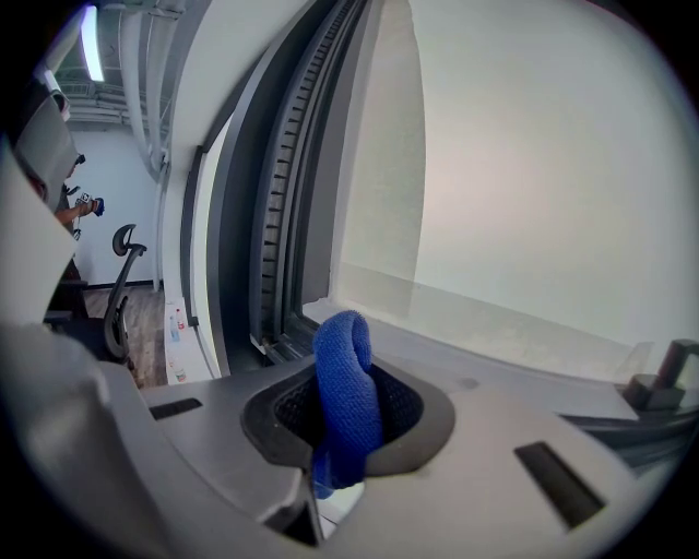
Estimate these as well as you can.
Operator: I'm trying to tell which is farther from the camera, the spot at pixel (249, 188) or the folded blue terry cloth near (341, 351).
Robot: The spot at pixel (249, 188).
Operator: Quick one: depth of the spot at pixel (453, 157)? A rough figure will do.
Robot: Approx. 11 centimetres.
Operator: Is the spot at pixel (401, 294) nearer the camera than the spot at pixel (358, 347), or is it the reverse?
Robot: The spot at pixel (358, 347).
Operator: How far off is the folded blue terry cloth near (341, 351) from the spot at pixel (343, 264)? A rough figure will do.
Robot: Approx. 12 centimetres.
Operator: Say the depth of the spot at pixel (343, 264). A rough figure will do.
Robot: Approx. 18 centimetres.
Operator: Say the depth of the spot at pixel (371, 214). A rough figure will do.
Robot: Approx. 16 centimetres.
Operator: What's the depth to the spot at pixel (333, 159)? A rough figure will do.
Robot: Approx. 14 centimetres.
